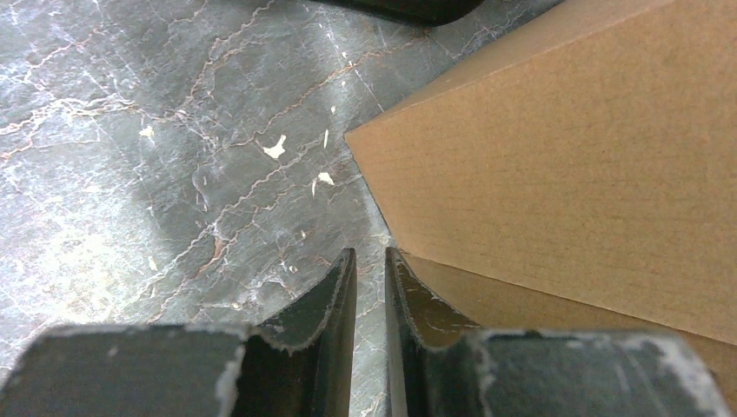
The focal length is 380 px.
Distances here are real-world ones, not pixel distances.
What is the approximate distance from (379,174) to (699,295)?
111 mm

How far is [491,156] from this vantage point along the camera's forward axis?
89 mm

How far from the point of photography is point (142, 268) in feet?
0.44

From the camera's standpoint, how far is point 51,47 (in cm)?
11.7

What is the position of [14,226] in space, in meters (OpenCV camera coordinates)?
(-0.113, 0.005, 0.117)

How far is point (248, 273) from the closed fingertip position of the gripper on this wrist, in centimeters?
5.1

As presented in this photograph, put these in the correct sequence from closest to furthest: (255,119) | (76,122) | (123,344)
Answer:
(123,344)
(76,122)
(255,119)

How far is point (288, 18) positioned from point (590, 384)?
16.1 centimetres

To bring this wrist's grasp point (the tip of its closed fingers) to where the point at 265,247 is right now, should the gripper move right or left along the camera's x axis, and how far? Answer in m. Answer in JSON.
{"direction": "left", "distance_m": 0.043}

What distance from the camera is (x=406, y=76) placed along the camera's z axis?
18.1 cm

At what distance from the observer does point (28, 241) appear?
4.68 inches

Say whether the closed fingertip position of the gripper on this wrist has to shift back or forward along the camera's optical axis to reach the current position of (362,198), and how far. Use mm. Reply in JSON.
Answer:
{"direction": "forward", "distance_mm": 27}

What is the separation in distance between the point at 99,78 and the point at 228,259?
0.250 ft

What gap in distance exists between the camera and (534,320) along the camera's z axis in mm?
92

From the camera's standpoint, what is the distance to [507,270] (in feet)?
0.34

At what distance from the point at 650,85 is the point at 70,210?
0.519 feet

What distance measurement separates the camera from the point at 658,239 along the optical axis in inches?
2.47

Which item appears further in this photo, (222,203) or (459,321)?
(222,203)

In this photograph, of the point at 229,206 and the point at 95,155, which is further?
the point at 229,206

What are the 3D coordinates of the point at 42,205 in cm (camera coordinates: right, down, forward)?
(-10.7, -0.1, 12.0)

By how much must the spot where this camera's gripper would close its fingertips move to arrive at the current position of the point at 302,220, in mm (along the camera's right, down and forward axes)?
(-29, -14, 14)

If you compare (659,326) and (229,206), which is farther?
(229,206)

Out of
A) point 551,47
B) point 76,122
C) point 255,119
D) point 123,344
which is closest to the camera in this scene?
point 123,344

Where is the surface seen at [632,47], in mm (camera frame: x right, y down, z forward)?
(37, -24, 54)

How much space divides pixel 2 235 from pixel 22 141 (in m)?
0.03

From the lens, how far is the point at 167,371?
0.03 metres
